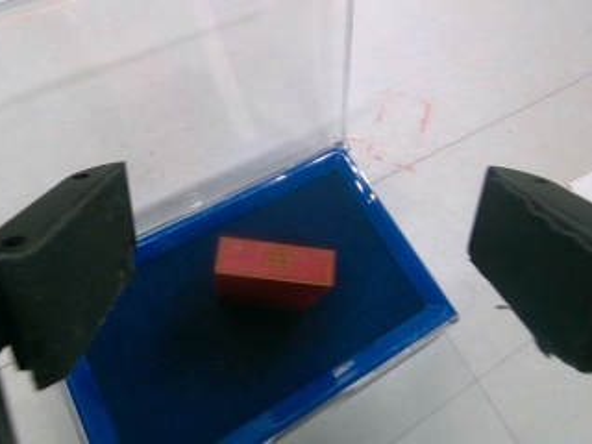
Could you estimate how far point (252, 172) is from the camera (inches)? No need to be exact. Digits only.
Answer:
7
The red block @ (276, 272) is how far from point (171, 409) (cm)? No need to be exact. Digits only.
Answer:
6
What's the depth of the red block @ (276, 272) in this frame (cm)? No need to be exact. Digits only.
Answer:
12
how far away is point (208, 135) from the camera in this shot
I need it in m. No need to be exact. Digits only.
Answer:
0.19
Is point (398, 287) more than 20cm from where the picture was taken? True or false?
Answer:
False.
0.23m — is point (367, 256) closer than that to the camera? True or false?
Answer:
True.
